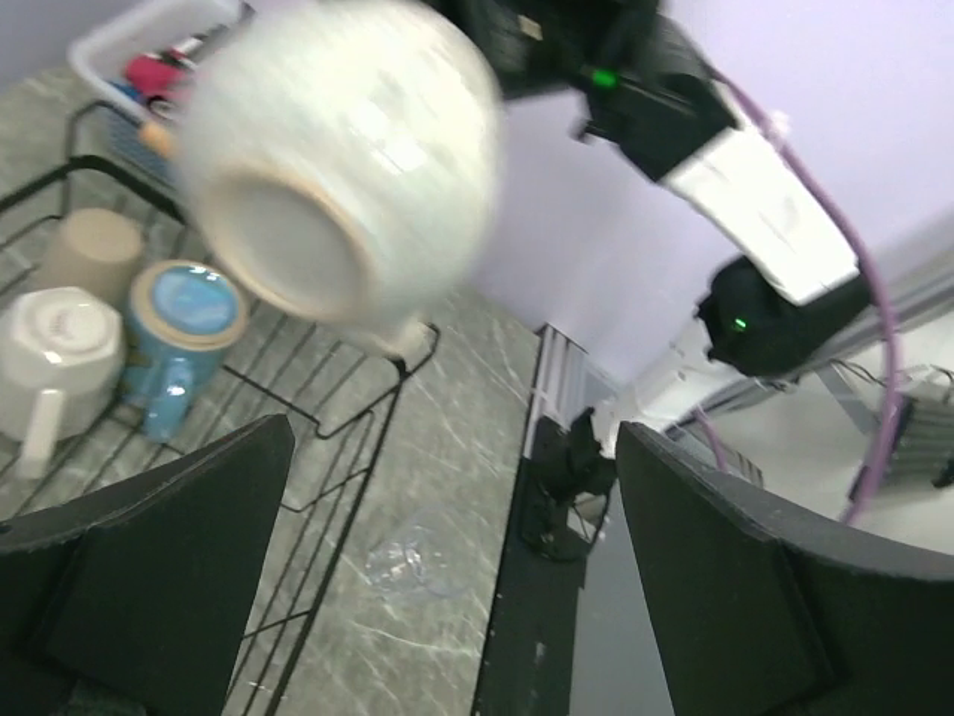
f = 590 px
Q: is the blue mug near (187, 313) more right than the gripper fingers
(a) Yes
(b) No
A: b
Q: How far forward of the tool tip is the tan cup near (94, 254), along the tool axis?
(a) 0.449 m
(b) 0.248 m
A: b
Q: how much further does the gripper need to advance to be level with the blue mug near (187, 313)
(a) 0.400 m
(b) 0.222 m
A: b
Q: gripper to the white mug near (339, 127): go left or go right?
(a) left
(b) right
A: a
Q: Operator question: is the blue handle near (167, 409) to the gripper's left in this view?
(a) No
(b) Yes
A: b
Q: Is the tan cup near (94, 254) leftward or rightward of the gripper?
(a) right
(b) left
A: b
